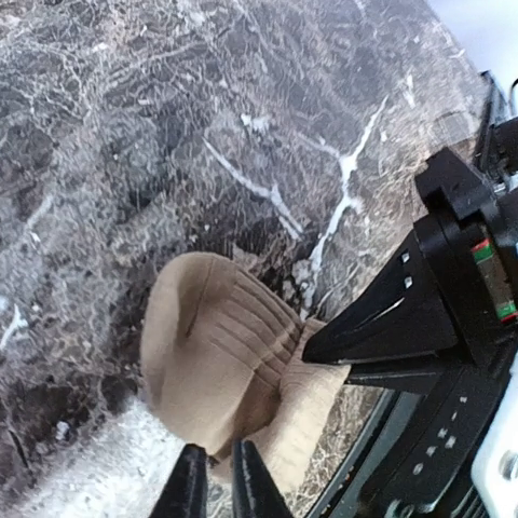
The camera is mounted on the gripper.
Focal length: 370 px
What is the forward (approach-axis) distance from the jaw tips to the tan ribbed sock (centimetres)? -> Approx. 5.7 cm.
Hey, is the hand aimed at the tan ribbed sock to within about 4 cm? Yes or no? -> Yes
